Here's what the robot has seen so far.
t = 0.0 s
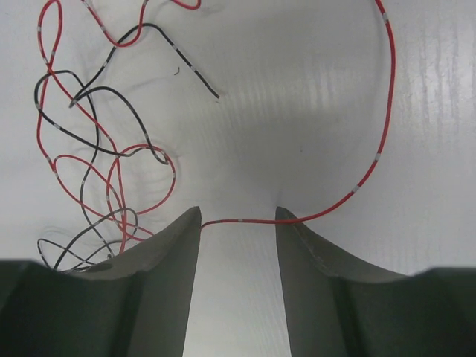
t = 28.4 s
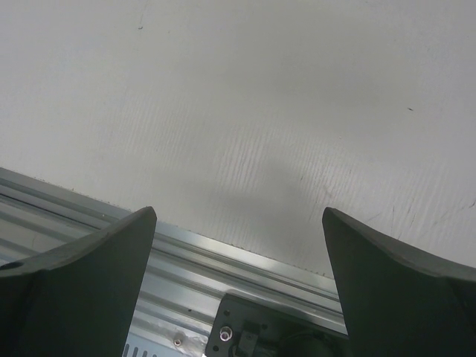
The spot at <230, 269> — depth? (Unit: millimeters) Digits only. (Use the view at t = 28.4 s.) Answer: 303
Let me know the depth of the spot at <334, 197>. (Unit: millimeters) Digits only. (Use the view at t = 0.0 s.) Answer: 151
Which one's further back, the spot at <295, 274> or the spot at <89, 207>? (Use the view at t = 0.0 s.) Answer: spot at <89, 207>
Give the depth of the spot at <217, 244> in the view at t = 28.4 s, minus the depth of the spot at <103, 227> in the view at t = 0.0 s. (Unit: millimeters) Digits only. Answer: 82
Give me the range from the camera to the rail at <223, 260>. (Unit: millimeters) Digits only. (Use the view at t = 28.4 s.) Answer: 303
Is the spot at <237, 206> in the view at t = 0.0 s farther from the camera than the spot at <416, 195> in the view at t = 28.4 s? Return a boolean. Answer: False
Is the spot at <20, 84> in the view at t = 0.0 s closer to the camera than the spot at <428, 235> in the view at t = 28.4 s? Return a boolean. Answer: True
